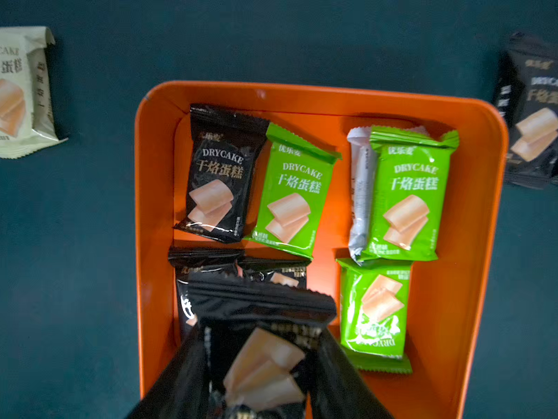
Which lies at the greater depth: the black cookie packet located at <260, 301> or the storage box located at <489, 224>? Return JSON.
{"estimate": "storage box"}
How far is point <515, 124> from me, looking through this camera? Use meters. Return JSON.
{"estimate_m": 0.159}
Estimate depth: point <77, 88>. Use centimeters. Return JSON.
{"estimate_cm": 15.0}
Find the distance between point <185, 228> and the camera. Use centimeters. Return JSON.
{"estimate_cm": 15.3}
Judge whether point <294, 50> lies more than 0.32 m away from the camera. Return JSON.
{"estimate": false}
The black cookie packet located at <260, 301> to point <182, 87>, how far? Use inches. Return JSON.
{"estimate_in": 3.9}
